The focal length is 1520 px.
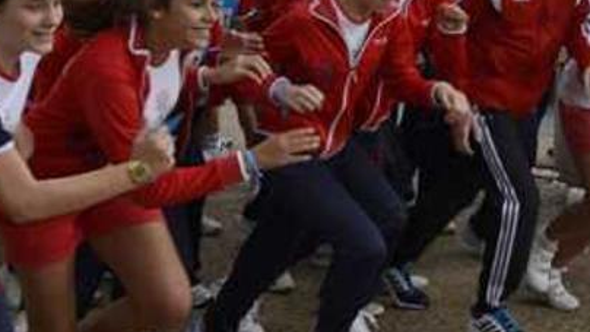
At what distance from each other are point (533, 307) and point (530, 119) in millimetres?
844

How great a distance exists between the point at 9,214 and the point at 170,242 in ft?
3.35

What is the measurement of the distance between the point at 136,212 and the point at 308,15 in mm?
1045

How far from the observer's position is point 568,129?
6.07 meters

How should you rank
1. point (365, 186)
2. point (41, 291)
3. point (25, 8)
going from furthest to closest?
point (365, 186)
point (41, 291)
point (25, 8)

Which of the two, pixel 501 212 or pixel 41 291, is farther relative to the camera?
pixel 501 212

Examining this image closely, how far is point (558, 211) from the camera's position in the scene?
8176 mm

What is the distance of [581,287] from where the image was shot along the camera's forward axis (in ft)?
21.6

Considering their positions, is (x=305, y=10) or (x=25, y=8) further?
(x=305, y=10)

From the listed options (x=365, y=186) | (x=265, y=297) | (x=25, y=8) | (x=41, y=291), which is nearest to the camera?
(x=25, y=8)

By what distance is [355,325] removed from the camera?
18.4ft

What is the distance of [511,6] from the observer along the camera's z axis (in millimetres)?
5726

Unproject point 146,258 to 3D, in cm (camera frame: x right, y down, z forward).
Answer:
(-43, 27, 445)

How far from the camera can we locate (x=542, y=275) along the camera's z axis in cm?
630

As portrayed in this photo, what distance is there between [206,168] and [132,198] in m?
0.39

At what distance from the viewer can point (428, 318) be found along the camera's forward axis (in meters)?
6.13

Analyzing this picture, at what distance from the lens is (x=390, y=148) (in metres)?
6.34

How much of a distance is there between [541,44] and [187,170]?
2.10 meters

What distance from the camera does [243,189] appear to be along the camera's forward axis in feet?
28.5

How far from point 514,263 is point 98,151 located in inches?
71.5

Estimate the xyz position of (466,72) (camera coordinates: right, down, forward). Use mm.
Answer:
(657, -357, 5773)

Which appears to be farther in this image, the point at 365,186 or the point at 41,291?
the point at 365,186

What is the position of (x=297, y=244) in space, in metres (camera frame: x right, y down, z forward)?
(0.01, 0.27, 5.25)
